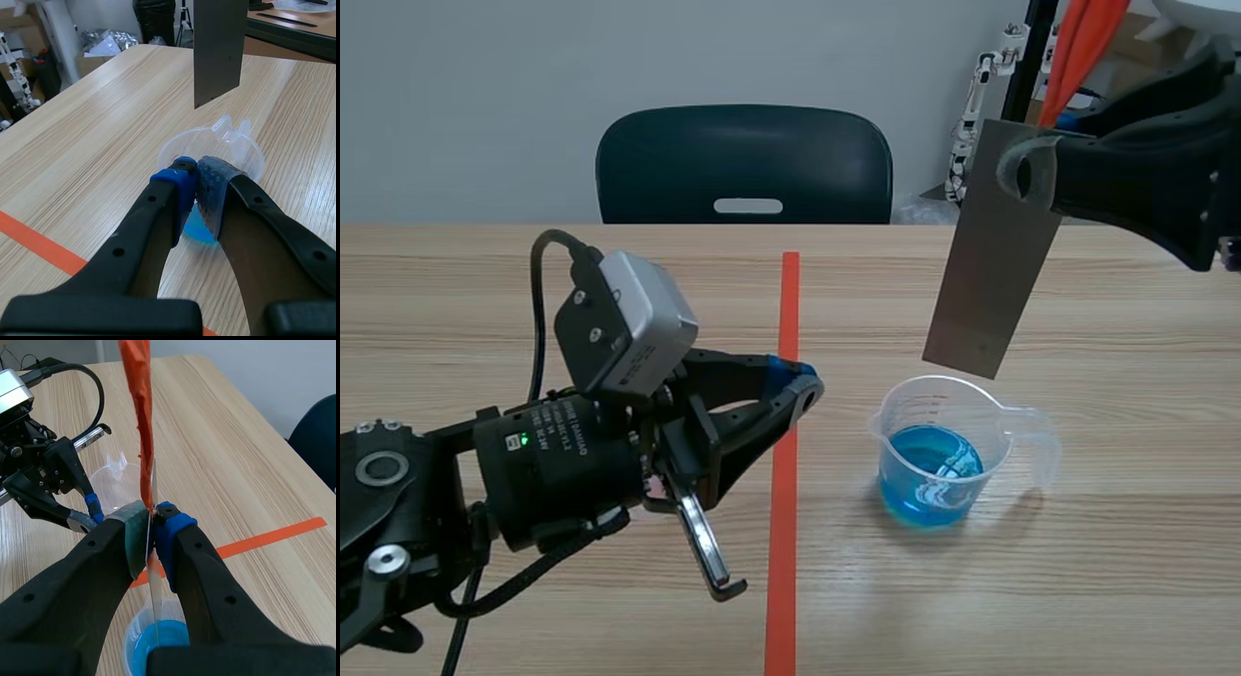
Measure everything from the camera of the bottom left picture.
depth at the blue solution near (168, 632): 30.3cm
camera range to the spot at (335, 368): 83.3cm
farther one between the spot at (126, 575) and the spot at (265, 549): the spot at (265, 549)
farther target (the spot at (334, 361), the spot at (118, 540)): the spot at (334, 361)
